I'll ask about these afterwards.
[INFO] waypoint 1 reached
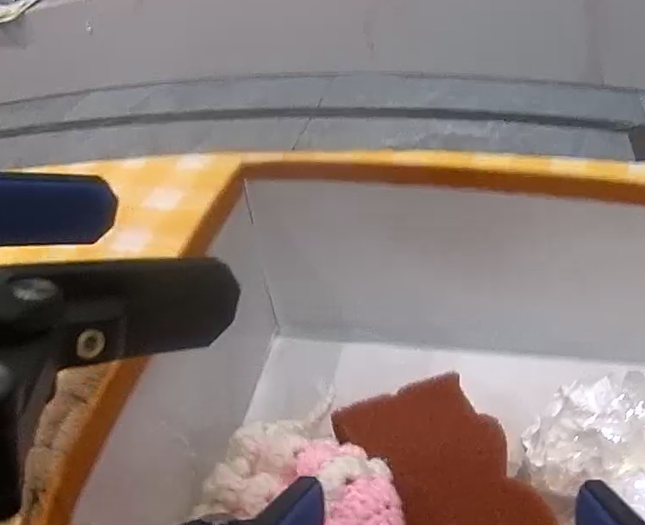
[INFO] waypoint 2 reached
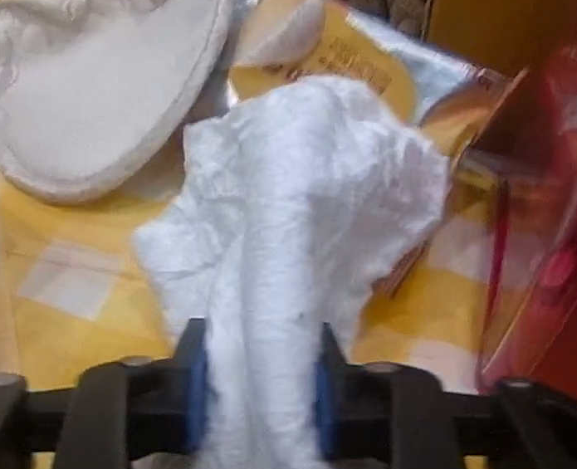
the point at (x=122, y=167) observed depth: 20.6 cm.
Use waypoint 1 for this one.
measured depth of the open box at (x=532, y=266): 29.2 cm.
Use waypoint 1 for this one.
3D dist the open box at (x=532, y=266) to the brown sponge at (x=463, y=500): 11.7 cm.
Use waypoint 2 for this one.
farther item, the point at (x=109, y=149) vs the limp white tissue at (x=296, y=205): The point at (x=109, y=149).
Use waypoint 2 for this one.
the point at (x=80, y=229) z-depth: 20.4 cm.
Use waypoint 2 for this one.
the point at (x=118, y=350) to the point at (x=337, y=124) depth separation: 4.5 cm.
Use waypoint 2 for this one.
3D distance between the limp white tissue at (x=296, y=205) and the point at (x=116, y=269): 9.9 cm.
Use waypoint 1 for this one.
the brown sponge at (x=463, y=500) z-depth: 23.3 cm.
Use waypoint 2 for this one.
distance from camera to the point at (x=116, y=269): 19.4 cm.
